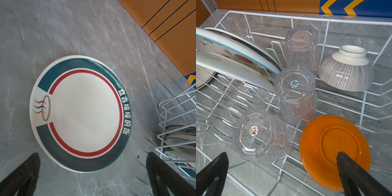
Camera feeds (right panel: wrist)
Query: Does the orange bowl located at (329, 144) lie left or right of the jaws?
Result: Right
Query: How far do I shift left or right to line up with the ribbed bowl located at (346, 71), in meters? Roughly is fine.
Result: 0.12 m right
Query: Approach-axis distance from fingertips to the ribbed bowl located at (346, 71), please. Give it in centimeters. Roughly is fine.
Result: 14 cm
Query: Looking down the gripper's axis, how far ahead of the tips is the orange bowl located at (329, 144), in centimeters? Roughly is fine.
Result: 5 cm
